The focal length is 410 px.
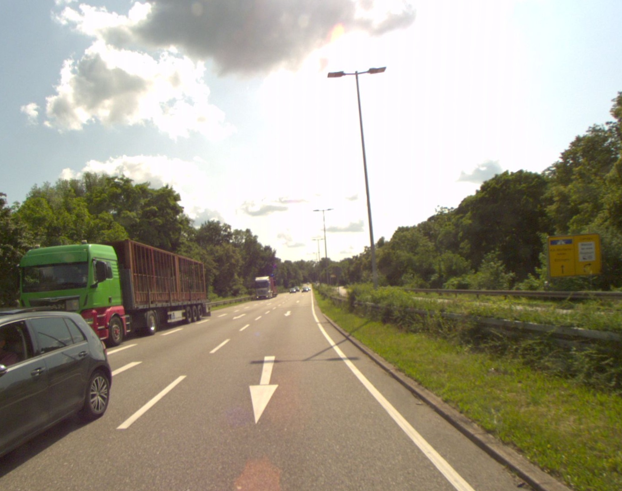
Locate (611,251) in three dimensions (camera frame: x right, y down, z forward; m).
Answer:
(16.14, 0.54, 24.11)

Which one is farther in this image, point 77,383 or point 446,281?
point 446,281

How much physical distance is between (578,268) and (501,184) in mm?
42206

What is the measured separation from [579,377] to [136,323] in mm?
14930

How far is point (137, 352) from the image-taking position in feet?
38.4

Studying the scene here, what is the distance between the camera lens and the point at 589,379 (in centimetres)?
515

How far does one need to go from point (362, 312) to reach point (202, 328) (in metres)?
7.78

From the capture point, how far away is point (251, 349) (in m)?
11.4

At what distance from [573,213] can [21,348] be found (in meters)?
50.0

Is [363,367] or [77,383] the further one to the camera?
[363,367]

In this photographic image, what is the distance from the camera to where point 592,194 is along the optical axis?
36277 mm

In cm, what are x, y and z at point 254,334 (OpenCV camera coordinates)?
(-226, 350, 1542)

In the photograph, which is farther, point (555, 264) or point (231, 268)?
point (231, 268)

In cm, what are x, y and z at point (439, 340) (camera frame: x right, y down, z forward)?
(288, 221, 942)

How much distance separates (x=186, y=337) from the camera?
1530 cm

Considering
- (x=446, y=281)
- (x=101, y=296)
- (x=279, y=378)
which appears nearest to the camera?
(x=279, y=378)

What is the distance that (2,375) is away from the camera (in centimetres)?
358

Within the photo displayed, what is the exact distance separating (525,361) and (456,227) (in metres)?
77.1

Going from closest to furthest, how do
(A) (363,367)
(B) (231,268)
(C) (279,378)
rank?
(C) (279,378)
(A) (363,367)
(B) (231,268)

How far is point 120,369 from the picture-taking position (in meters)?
8.90

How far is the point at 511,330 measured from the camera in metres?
6.95

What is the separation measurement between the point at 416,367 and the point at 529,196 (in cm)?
7013

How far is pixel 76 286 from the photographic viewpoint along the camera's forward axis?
11.6 metres
